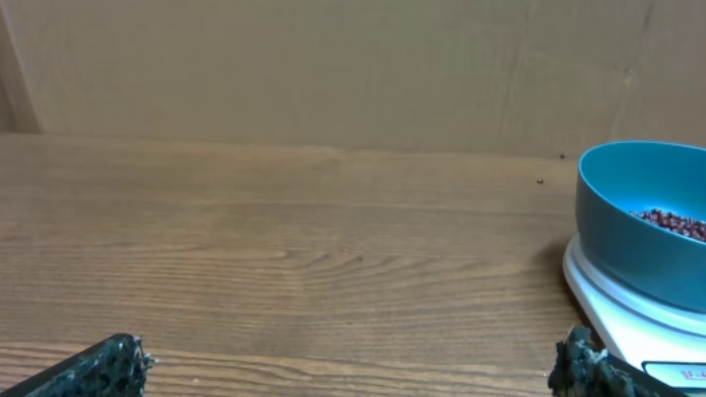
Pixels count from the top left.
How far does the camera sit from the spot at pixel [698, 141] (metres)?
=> 0.587 m
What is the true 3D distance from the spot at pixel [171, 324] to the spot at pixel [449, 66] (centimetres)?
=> 43.9 cm
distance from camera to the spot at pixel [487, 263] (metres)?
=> 0.390 m
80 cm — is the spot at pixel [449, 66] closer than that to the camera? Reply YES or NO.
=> YES
